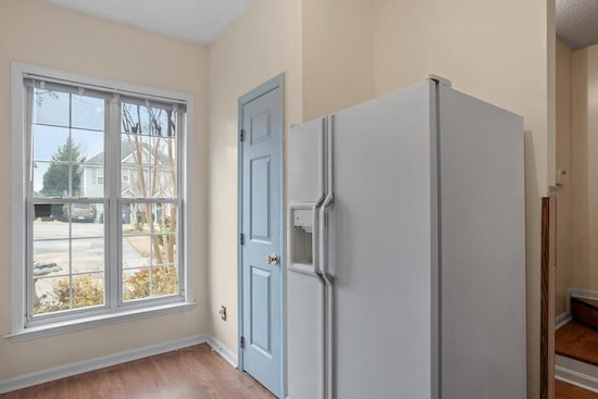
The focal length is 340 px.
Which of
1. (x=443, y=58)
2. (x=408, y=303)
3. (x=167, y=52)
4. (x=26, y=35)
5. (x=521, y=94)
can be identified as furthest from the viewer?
(x=167, y=52)

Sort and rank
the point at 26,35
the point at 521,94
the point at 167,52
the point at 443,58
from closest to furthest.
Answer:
the point at 521,94, the point at 443,58, the point at 26,35, the point at 167,52

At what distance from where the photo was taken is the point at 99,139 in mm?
2837

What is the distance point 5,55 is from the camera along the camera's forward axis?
240cm

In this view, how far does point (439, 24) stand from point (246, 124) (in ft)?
4.82

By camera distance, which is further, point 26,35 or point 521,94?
point 26,35

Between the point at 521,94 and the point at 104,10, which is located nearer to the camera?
the point at 521,94

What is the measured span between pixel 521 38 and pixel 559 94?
202 cm

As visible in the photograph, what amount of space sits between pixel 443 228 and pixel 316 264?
0.58m

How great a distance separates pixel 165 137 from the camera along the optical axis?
315 cm

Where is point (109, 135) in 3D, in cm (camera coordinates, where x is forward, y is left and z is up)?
(287, 161, 54)

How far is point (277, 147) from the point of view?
2.31 metres

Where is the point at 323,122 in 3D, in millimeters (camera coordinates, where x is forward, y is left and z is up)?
(1573, -112, 354)

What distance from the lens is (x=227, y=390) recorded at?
2383mm

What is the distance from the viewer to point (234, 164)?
282 cm

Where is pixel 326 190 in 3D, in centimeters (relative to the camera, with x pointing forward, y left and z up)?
(155, -13, 4)

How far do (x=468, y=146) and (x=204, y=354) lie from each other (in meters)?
2.68

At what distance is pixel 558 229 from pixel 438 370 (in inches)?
111

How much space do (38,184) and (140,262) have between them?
100 centimetres

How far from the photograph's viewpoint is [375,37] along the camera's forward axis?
8.22ft

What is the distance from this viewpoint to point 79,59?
2.68 metres

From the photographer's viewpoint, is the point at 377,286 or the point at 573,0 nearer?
the point at 377,286

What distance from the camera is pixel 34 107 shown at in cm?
258
